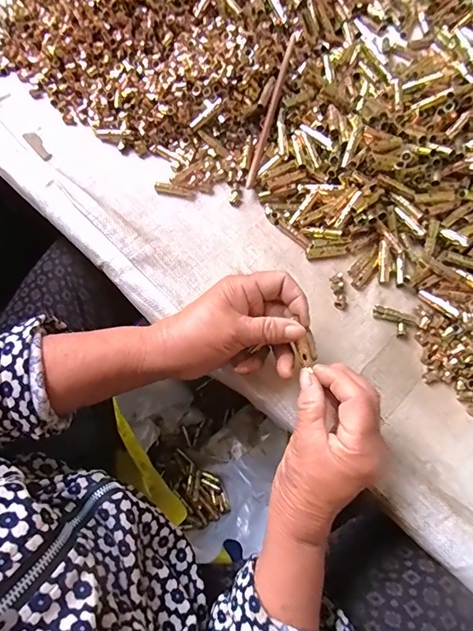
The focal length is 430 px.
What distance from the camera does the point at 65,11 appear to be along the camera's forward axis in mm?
495

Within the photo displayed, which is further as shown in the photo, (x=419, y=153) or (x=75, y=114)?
(x=75, y=114)

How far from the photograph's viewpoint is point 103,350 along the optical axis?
32.3cm

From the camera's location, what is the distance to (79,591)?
0.239 metres

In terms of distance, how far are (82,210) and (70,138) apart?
10.5 cm

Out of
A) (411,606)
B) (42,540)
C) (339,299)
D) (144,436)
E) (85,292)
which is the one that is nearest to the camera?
(42,540)

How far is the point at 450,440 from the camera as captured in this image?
1.206 ft

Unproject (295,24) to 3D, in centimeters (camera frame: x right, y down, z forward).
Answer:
(6.6, -33.0, 51.3)

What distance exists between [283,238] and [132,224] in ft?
0.494

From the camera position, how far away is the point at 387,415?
36.7cm

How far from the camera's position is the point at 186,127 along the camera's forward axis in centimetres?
46.7

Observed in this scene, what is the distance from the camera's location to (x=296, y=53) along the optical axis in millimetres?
492

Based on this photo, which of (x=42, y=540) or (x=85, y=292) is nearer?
(x=42, y=540)

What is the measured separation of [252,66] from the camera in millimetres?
473

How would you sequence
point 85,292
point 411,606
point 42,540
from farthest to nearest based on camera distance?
point 85,292 > point 411,606 > point 42,540

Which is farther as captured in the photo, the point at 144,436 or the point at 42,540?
the point at 144,436

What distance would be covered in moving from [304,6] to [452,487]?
549 mm

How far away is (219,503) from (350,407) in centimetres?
38.1

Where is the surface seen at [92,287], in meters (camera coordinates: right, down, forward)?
(-0.156, -0.029, 0.462)

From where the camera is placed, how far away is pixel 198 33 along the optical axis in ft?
1.682

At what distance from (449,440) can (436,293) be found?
0.136 meters

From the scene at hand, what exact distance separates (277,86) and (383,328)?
279 mm

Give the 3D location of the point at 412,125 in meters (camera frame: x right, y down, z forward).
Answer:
(0.185, -0.199, 0.474)
